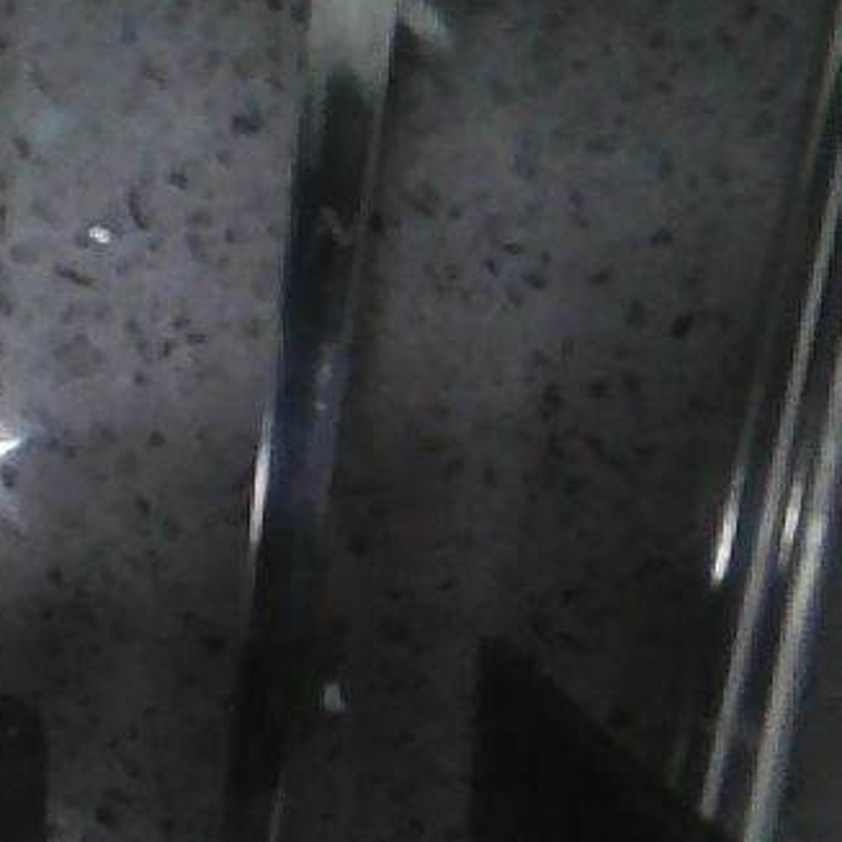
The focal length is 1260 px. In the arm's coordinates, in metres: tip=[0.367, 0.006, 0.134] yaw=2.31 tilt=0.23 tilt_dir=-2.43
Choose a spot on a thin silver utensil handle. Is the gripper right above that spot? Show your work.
Thin silver utensil handle: at (302, 436)
Where the gripper would land: (271, 714)
Error right in the image ≈ 0.004 m
Error up in the image ≈ 0.029 m
Image right, in the arm's axes = (cos(yaw), sin(yaw)) = (cos(2.31), sin(2.31)) = (-0.674, 0.739)
Image up, in the arm's axes = (-sin(yaw), cos(yaw)) = (-0.739, -0.674)
Move = error right · image right + error up · image up = 0.004 · (-0.674, 0.739) + 0.029 · (-0.739, -0.674) = (-0.024, -0.017) m
New position = tip + move = (0.367, 0.006) + (-0.024, -0.017) = (0.343, -0.011) m
Length of the move = √((-0.024)² + (-0.017)²) = 0.029 m
Lined up (within 0.02 m)? 0.029 ≥ 0.02, so no
